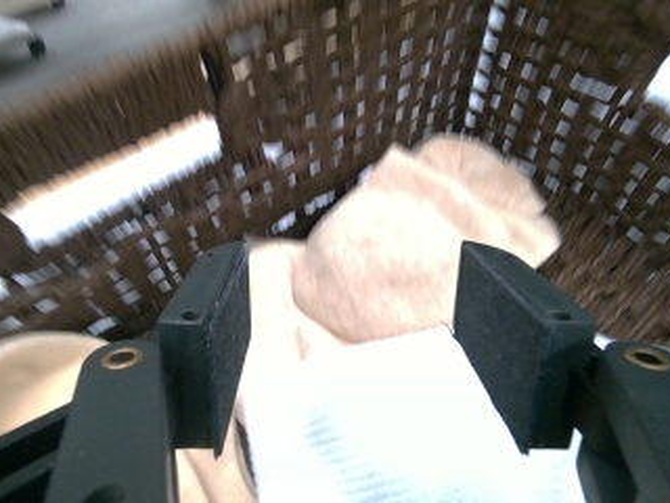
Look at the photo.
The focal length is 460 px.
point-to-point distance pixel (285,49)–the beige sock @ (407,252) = 3.7 inches
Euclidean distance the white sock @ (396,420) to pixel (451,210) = 4.0 inches
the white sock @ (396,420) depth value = 5.8 inches
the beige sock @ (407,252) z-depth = 7.7 inches
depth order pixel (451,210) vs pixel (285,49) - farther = pixel (451,210)
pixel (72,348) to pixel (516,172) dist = 8.7 inches
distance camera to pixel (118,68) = 5.3 inches
